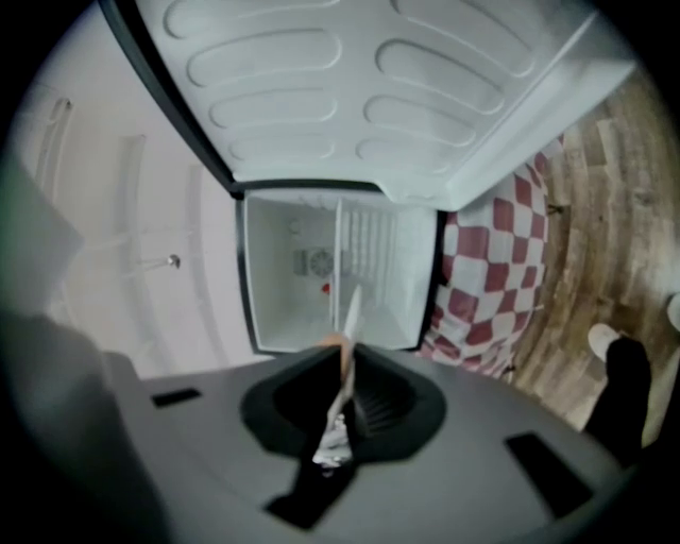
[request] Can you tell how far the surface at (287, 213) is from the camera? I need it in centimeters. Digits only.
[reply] 46.8
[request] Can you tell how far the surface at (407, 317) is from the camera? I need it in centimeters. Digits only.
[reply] 42.2
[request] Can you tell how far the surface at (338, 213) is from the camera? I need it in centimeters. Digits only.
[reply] 32.6
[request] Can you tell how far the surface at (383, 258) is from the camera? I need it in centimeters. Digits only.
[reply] 53.4
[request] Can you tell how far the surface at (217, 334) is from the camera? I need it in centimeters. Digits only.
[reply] 257.5
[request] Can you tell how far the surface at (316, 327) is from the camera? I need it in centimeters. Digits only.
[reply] 44.8
